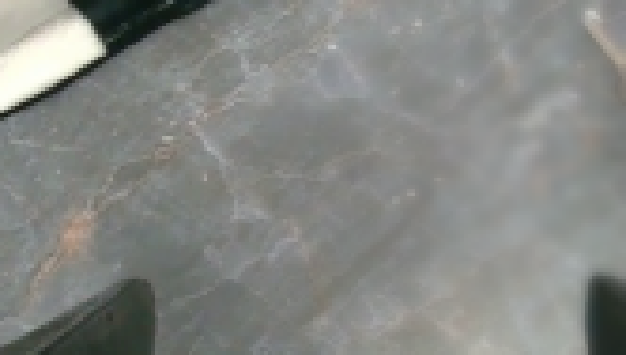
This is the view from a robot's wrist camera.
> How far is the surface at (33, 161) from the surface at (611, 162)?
about 24 centimetres
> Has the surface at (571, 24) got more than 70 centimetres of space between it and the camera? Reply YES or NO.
NO
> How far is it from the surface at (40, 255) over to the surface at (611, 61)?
about 26 centimetres
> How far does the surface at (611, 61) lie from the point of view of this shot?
about 33 centimetres
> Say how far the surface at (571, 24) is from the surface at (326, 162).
about 13 centimetres
